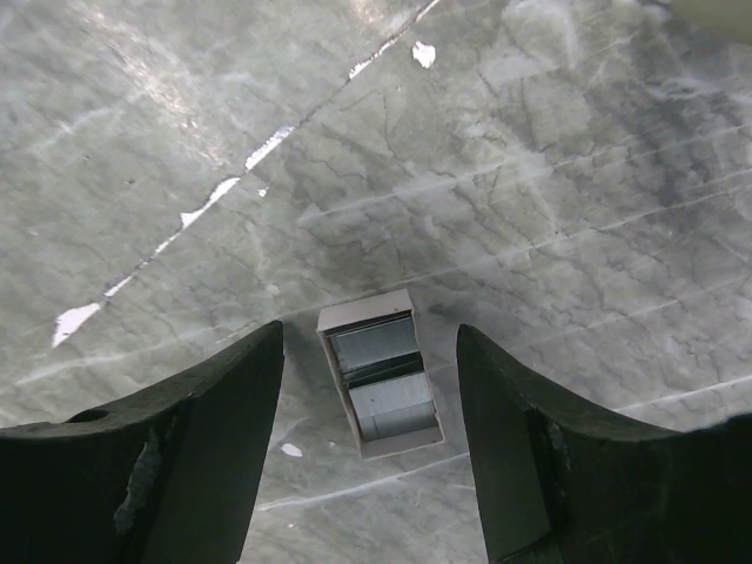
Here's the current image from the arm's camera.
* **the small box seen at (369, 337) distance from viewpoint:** 5.9 inches.
